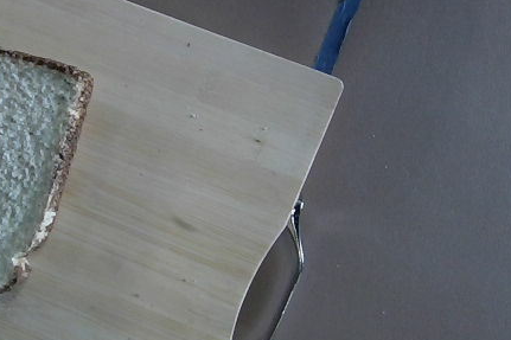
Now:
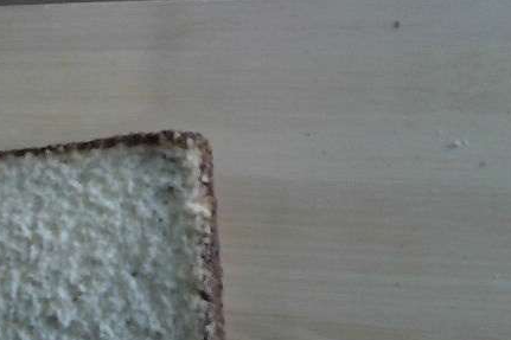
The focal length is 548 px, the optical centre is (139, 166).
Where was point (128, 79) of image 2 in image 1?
[44, 22]
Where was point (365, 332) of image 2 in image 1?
[118, 191]
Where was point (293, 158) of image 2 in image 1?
[114, 95]
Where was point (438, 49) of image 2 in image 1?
[204, 65]
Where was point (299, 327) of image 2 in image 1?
[88, 179]
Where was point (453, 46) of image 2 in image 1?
[211, 66]
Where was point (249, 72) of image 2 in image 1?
[108, 42]
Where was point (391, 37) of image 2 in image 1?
[185, 50]
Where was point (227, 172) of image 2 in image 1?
[79, 91]
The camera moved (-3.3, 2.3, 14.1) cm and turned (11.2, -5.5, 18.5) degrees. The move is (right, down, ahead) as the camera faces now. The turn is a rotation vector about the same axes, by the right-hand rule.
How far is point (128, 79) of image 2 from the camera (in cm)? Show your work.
Same point in image 1: (44, 22)
Lens distortion: small
Corrected for the turn = (44, 22) rotated by (-11.2, 5.5, -18.5) degrees = (76, 159)
Parallax in y = 159 - 79 = 80 px
Pixels from centre = 159 - 166 = -7 px
Depth = (focal length × move down - pixels from centre × move ahead) / parallax = (548 × 2.3 - (-7) × 14.1) / 80 = (1260.4 - (-98.7)) / 80 = 1359.1 / 80 = 17.0 cm
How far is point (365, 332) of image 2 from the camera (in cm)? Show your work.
Same point in image 1: (118, 191)
Lens distortion: small
Corrected for the turn = (118, 191) rotated by (-11.2, 5.5, -18.5) degrees = (197, 296)
Parallax in x = 197 - 365 = -168 px
Pixels from centre = 197 - 139 = 58 px
Depth = (focal length × move right - pixels from centre × move ahead) / parallax = (548 × (-3.3) - 58 × 14.1) / (-168) = (-1808.4 - 817.8) / (-168) = -2626.2 / (-168) = 15.6 cm
